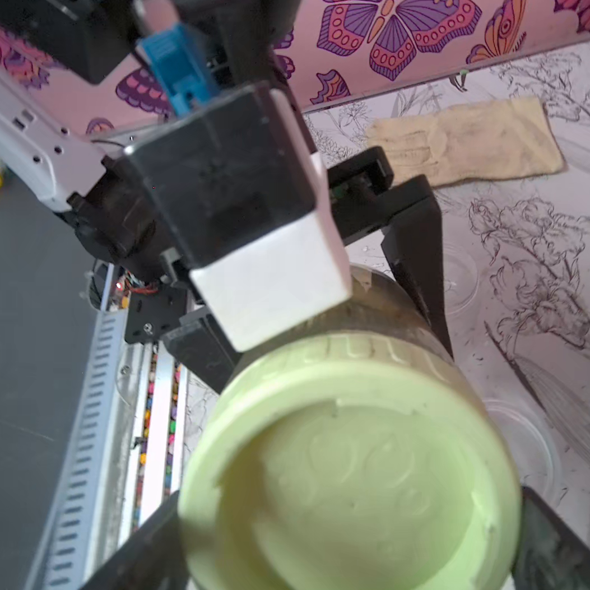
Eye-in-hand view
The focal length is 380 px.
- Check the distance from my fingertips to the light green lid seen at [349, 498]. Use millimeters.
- 7 millimeters.
